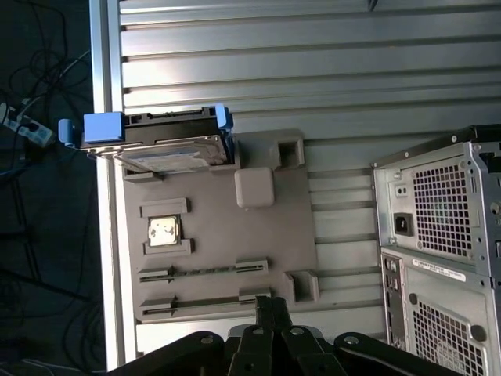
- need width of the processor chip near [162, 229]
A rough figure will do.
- 4 centimeters.
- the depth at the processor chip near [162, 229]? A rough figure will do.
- 36 centimeters.
